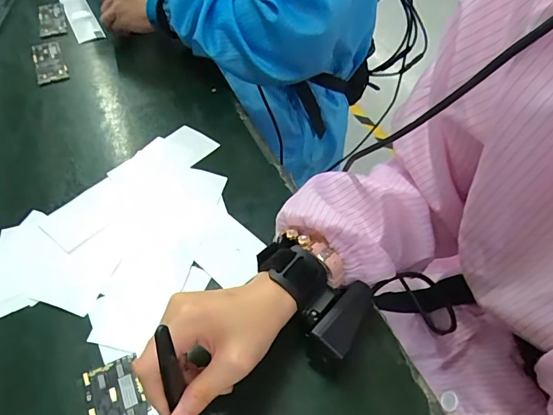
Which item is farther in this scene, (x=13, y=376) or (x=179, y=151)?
(x=179, y=151)

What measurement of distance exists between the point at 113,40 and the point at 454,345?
593mm

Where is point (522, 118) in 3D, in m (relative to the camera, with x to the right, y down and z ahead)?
(0.119, -0.042, 0.221)

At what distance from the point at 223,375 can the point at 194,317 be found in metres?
0.041

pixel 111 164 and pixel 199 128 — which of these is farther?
pixel 199 128

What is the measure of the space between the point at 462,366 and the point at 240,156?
323 millimetres

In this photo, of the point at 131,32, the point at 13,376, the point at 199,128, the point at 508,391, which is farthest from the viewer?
the point at 131,32

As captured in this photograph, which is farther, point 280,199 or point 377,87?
point 377,87

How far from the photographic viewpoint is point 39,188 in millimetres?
440

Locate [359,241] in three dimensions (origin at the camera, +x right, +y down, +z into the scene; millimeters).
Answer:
(62, 27, 325)

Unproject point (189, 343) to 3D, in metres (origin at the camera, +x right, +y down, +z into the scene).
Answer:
(-0.055, 0.086, 0.248)

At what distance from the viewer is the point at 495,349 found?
39.3 cm

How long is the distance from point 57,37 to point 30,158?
0.284 metres

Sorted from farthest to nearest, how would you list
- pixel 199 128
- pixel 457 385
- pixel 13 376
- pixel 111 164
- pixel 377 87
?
pixel 377 87, pixel 199 128, pixel 111 164, pixel 457 385, pixel 13 376

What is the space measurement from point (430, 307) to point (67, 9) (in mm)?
783

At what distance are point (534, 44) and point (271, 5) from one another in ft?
1.091

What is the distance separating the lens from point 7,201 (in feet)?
1.376

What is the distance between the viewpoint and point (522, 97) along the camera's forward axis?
21.8 centimetres

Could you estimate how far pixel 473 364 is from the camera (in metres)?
0.405

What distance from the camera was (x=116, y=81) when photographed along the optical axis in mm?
582

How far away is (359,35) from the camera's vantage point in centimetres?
68.2

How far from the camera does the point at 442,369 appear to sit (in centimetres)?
43.0

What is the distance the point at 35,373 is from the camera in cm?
30.5
